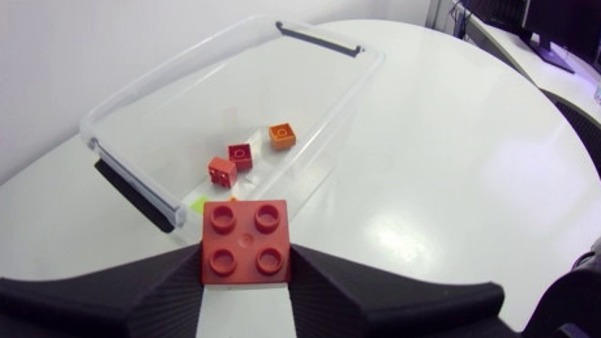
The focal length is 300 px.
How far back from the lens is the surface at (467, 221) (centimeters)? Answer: I'd say 38.2 centimeters.
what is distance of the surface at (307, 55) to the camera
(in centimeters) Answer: 37.2 centimeters or so.
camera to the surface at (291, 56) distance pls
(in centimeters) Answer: I'd estimate 38.6 centimeters.
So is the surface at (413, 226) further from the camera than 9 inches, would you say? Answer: yep
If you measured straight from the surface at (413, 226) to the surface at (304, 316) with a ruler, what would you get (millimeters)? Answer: About 331 millimeters, straight-line.
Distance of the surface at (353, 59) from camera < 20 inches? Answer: yep
